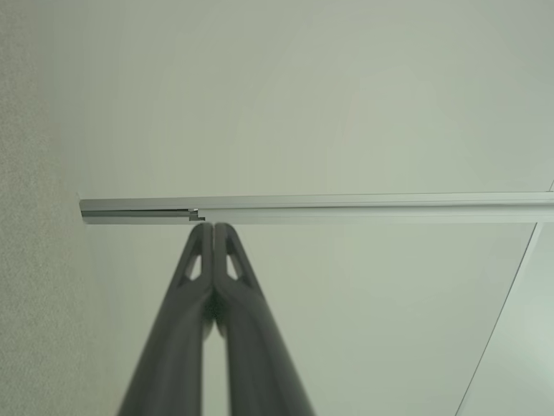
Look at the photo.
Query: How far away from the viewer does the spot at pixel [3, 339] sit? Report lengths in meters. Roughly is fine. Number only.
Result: 0.22
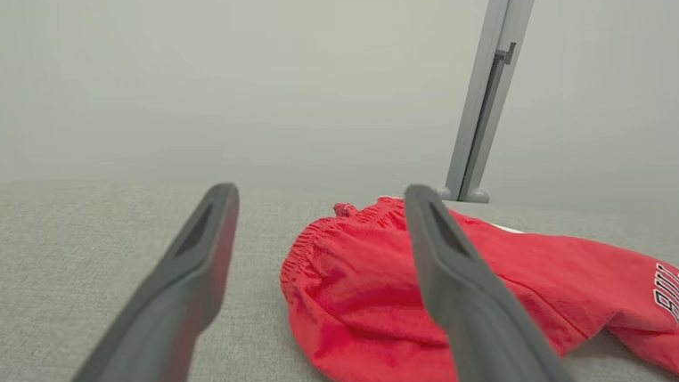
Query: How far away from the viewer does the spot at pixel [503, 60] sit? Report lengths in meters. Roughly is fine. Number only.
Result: 0.70
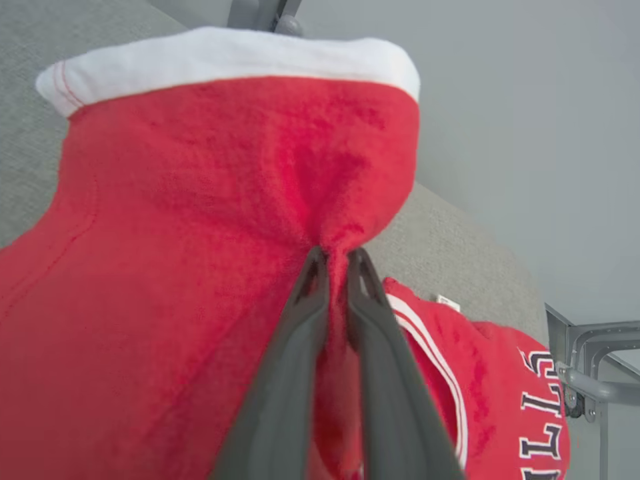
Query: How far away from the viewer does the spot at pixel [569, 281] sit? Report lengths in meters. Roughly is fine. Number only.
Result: 0.75
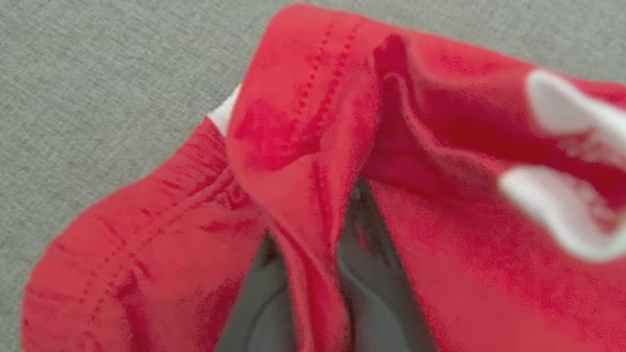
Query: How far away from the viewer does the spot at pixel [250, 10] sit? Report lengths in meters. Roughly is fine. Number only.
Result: 0.19
